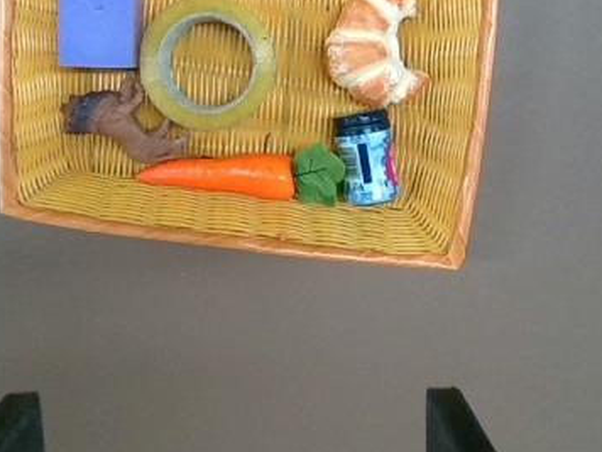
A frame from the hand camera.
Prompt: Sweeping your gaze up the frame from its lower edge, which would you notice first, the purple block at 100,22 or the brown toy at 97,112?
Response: the brown toy

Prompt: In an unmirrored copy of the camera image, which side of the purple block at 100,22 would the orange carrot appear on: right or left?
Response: right

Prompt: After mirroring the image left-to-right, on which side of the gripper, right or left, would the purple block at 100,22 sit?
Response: right

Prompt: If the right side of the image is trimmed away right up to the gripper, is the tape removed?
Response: no

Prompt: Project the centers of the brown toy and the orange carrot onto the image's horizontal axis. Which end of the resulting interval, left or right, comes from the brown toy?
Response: left

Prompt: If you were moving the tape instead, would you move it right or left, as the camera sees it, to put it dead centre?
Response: right

